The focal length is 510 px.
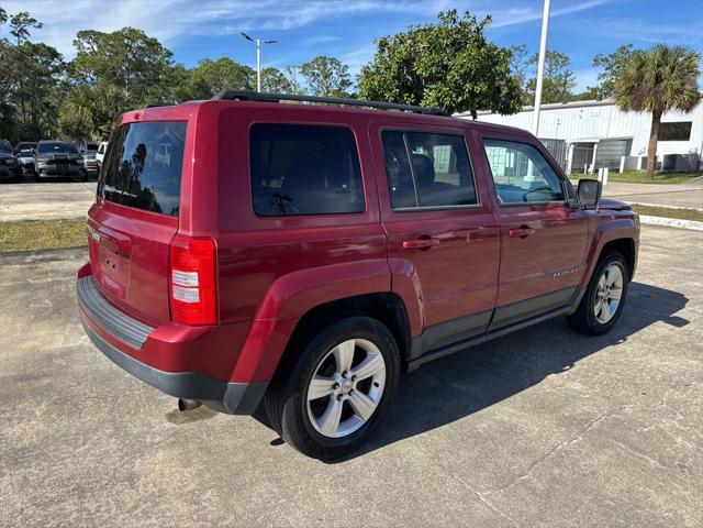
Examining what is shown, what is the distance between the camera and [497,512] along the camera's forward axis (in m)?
2.42

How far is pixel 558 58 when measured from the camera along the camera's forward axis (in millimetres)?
78750

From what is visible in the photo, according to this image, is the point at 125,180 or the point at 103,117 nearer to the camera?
the point at 125,180

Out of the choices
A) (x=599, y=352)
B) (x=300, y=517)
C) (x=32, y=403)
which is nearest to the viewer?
(x=300, y=517)

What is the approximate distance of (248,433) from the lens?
3.04 metres

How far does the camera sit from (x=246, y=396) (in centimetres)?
246

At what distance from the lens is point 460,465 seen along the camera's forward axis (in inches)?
109

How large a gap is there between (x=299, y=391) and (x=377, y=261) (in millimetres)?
793

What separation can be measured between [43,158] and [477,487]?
21893 mm

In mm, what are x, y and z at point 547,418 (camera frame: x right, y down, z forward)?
(1262, 994, 3277)

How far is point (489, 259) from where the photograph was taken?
3424 millimetres

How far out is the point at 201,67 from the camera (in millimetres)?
72500

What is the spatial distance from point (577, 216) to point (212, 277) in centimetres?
312

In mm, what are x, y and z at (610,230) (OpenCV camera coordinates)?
(2283, -296, 4492)

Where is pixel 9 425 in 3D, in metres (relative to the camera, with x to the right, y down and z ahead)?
(-2.07, 0.97, 3.07)

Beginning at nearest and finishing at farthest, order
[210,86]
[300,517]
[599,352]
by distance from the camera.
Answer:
1. [300,517]
2. [599,352]
3. [210,86]

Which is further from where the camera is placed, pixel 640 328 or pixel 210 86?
pixel 210 86

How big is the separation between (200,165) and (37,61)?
6273 cm

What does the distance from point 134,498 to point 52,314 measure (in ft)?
10.6

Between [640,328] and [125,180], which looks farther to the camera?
[640,328]

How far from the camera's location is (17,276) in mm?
6273

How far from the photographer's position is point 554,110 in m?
40.3

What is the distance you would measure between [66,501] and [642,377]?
389 cm
